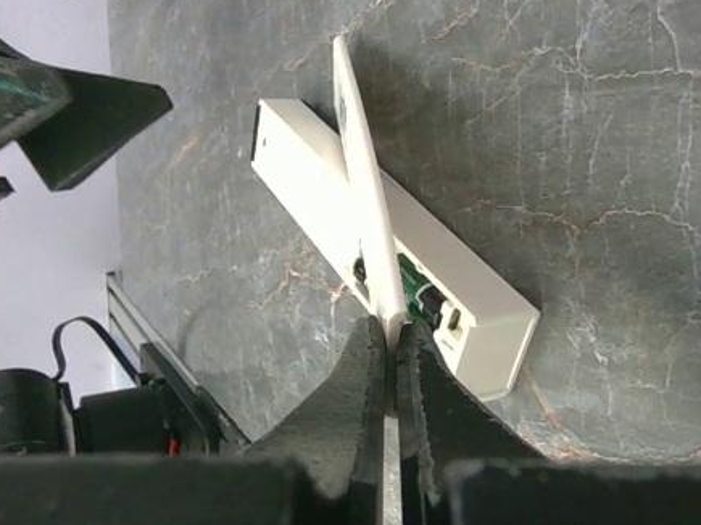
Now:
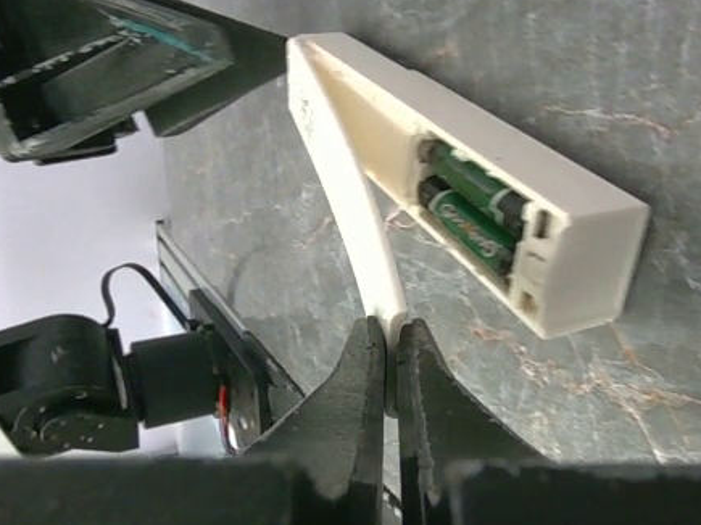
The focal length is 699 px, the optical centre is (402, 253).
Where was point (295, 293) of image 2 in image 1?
[249, 351]
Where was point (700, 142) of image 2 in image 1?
[603, 241]
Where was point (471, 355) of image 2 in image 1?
hidden
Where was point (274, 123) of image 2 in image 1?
[234, 189]
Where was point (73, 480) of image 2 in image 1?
on the gripper
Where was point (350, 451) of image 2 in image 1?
on the gripper
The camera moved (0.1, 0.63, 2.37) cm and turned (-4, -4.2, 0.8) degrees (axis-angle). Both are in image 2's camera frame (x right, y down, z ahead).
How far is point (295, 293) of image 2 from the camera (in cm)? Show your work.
Same point in image 1: (249, 351)
Lens distortion: small
Without the rotation = (249, 351) rotated by (4, 4.2, -0.8) degrees = (304, 302)
Shift in x = 304 - 295 = 9 px, too small to triangulate
Depth ≈ 36.4 cm
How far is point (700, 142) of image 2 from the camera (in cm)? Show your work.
Same point in image 1: (603, 241)
Lens distortion: small
Without the rotation = (603, 241) rotated by (4, 4.2, -0.8) degrees = (660, 188)
Shift in y = 188 - 142 = 46 px
Pixels from centre = 188 - 253 = -65 px
Depth = (focal length · move down - pixels from centre · move ahead) / shift = (699 · 0.63 - (-65) · 2.37) / 46 = (440.37 - (-154.05)) / 46 = 594.42 / 46 = 12.9 cm
